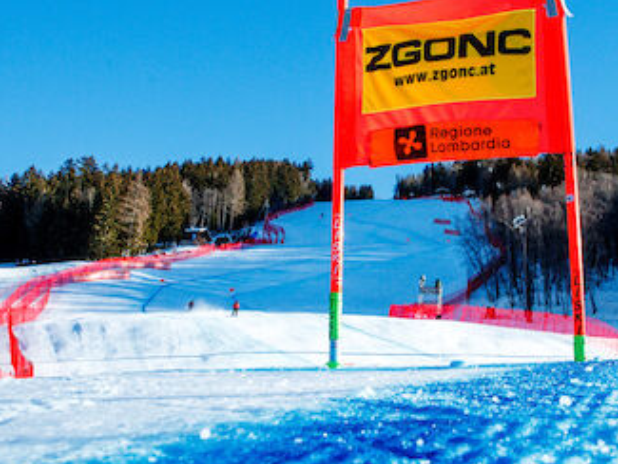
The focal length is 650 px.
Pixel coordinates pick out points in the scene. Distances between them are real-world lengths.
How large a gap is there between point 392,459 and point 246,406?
1589 millimetres

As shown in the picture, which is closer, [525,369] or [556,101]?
[525,369]

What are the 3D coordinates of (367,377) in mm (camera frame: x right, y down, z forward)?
(560, 1378, 6027)

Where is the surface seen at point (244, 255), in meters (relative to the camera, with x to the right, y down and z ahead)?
(-5.65, 2.13, 56.72)

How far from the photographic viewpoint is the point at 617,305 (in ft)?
154

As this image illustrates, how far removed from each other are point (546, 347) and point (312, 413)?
55.1ft

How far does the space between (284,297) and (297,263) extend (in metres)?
14.0

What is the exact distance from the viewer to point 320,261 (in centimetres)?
5319

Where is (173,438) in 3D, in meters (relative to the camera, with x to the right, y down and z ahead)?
(-0.67, 1.03, 3.16)

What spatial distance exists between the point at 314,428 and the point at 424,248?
5938cm

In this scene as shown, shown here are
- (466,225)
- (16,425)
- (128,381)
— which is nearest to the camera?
(16,425)

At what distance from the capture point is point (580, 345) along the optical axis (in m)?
9.35

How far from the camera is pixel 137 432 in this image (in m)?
3.30

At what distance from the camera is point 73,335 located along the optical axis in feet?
58.3

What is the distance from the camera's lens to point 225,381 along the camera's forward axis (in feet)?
18.3

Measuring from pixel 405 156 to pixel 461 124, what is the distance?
98cm

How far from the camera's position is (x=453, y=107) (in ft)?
33.1

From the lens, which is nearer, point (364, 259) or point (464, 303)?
point (464, 303)

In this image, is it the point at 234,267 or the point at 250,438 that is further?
the point at 234,267

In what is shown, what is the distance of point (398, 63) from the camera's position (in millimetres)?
10496

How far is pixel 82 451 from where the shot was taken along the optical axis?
9.45 ft

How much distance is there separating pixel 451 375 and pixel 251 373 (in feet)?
6.57

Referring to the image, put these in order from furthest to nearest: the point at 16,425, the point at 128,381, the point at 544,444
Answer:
the point at 128,381 → the point at 16,425 → the point at 544,444
